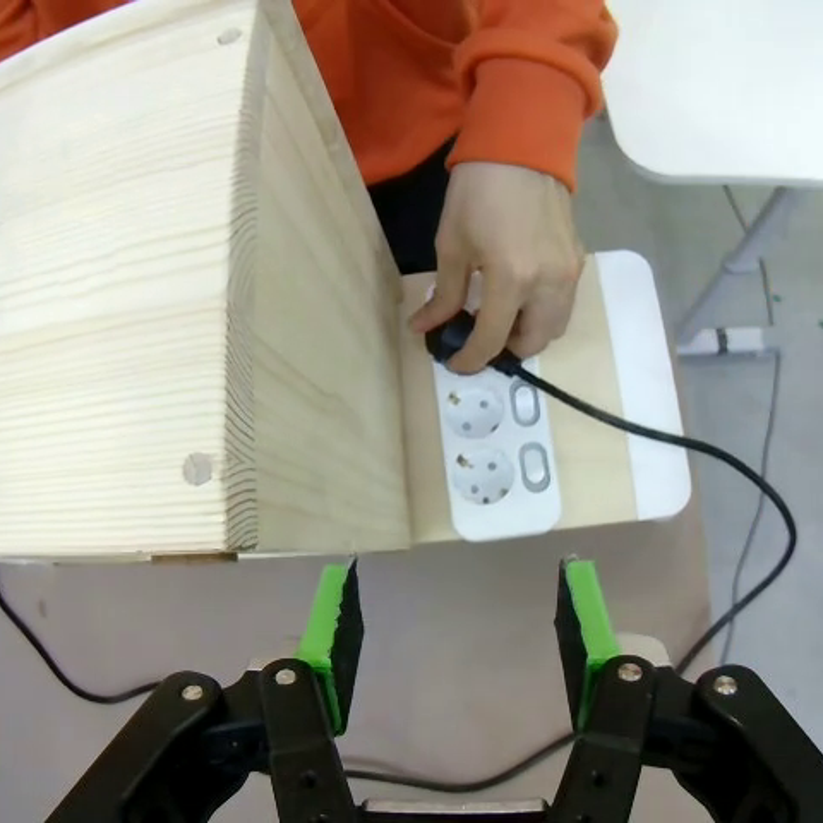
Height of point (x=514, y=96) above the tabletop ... 7.9 inches.
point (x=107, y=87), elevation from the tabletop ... 13.5 inches.
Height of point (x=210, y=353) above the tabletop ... 13.5 inches.
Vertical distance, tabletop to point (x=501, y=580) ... 0.0 inches.
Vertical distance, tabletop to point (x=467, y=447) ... 3.4 inches.
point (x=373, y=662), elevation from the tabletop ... 0.0 inches.
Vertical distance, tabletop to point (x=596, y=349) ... 2.1 inches.
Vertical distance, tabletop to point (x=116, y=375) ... 13.5 inches.
